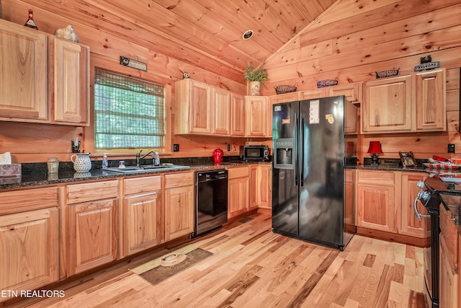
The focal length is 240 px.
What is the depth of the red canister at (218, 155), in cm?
399.2
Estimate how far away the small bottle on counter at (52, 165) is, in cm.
222.1
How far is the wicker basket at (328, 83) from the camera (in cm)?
385.5
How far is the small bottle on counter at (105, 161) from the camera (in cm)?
268.8
